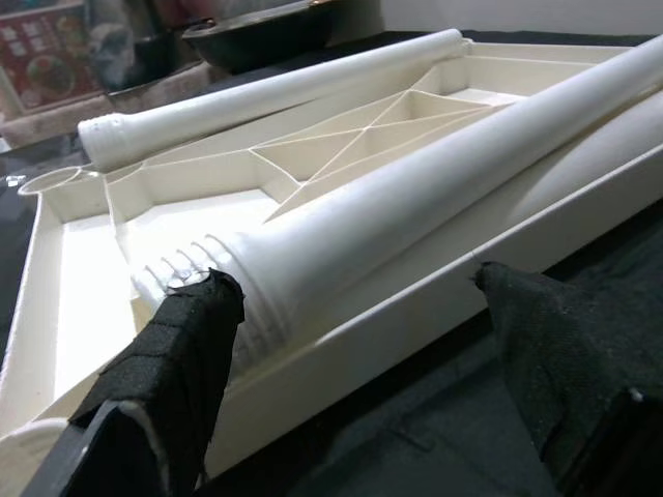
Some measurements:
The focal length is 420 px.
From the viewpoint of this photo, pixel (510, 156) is 0.195 m away.
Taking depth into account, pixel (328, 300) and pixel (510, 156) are 0.114 m apart.
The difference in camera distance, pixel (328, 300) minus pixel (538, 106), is -0.060 m.
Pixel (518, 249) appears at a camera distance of 0.184 m.
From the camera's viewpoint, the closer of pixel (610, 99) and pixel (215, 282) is pixel (215, 282).
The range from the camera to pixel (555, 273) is 0.205 m.
